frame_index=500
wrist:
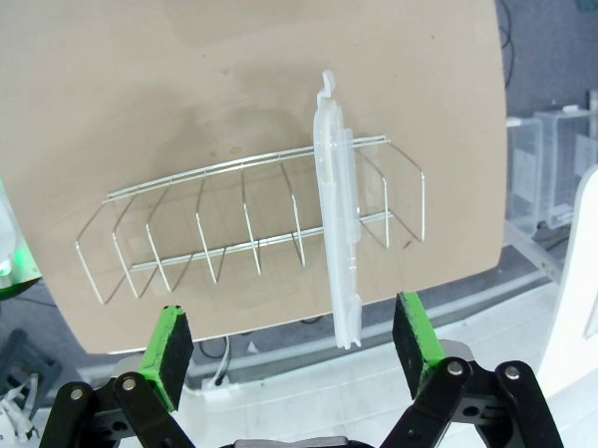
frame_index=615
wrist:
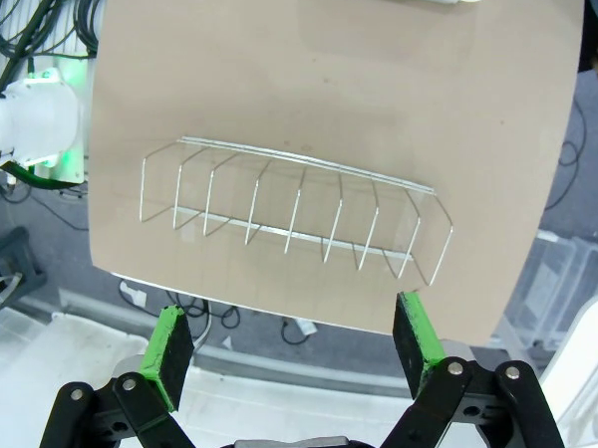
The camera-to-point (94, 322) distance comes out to 169.5 cm.
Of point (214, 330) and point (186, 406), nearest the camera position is point (186, 406).
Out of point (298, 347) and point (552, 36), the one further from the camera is point (298, 347).
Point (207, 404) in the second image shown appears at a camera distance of 144.8 cm.
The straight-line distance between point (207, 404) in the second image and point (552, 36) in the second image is 169.8 cm.
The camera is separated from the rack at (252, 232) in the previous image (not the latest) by 37.7 cm.
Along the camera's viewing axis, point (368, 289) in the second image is 44.0 cm out.
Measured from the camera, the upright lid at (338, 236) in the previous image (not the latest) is 25.1 cm away.
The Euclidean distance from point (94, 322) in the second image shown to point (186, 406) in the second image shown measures 72.7 cm.
